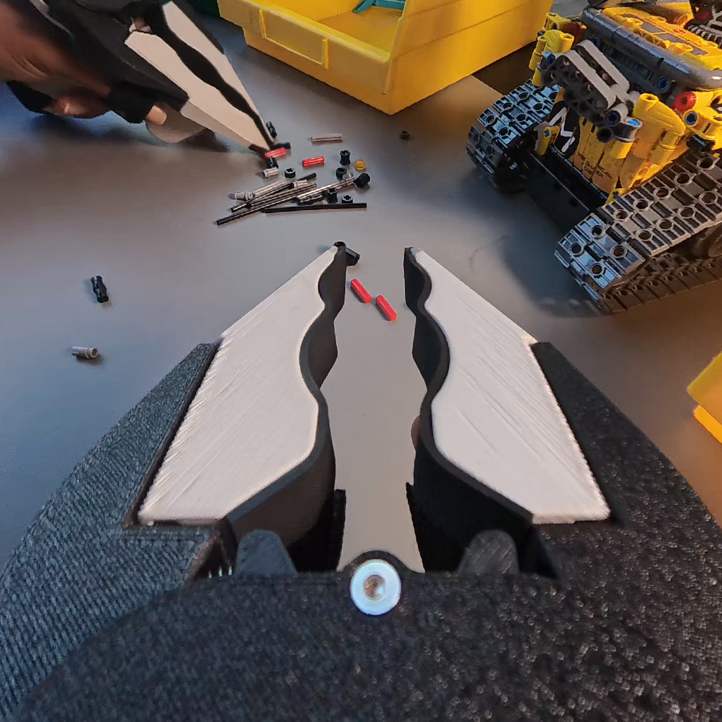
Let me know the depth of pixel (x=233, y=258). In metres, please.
0.252
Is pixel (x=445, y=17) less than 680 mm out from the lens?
Yes
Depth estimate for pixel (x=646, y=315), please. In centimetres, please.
24.2
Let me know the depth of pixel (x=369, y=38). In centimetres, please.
42.2
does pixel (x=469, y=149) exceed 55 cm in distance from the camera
No
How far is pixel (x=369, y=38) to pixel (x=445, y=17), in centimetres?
15.4
